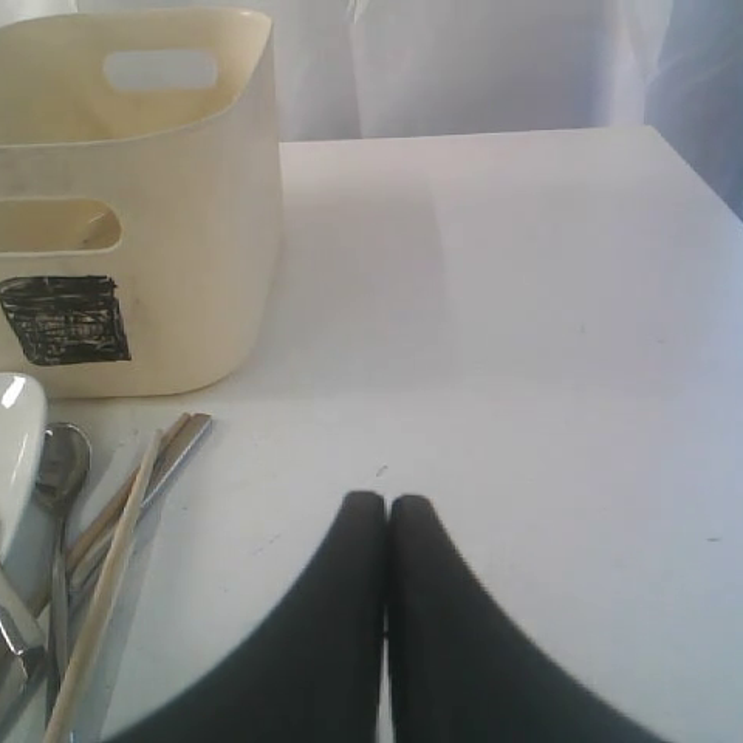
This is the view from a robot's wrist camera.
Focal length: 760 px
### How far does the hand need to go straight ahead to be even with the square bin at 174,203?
22.3 cm

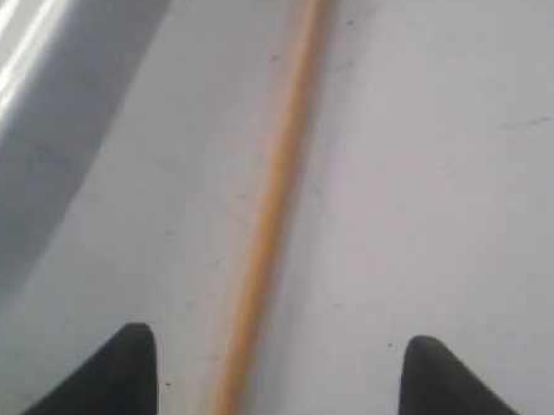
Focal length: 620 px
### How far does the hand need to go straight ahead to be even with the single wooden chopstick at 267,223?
5.8 cm

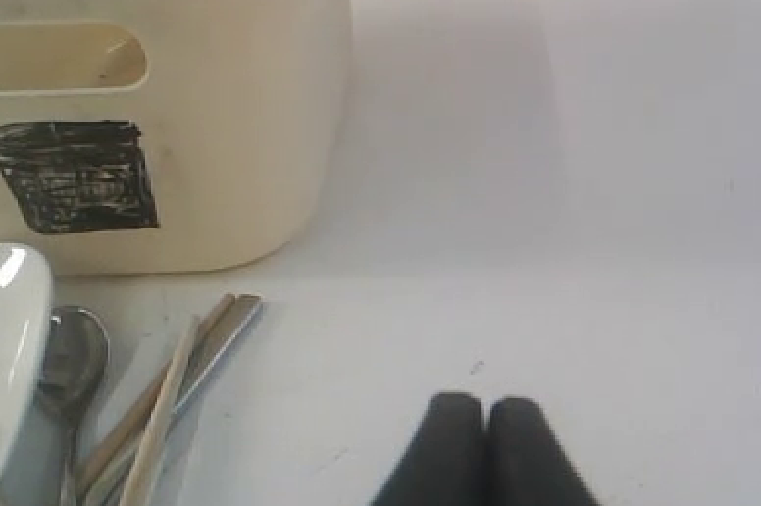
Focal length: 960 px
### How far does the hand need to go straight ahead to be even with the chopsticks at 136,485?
14.8 cm

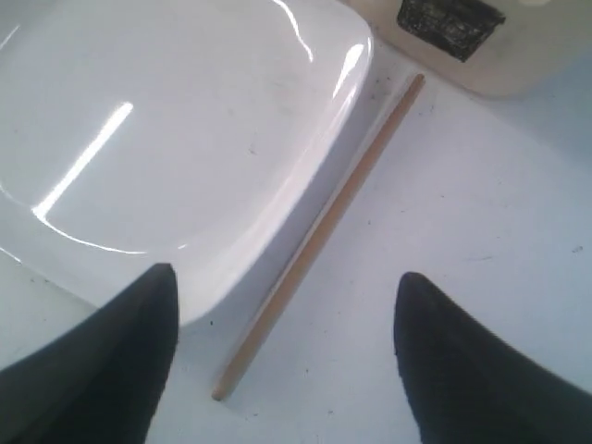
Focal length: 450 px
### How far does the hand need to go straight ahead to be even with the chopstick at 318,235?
14.3 cm

